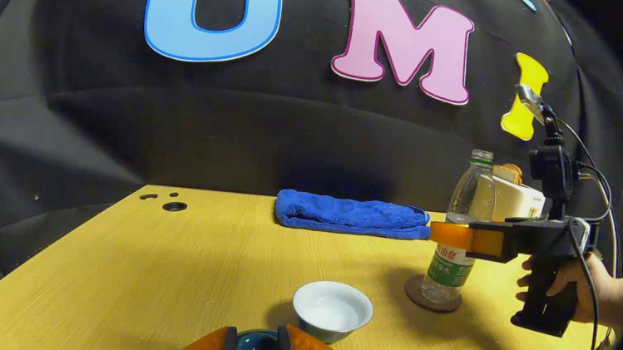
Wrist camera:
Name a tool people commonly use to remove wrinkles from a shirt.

A clothes iron

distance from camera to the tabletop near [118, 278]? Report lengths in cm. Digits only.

25.8

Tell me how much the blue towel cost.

I can't tell the towel's price from a photo.

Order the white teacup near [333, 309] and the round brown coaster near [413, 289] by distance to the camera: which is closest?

white teacup

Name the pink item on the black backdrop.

A letter M

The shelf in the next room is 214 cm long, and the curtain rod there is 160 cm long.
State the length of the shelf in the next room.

214 cm

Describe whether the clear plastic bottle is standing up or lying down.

The bottle is standing upright.

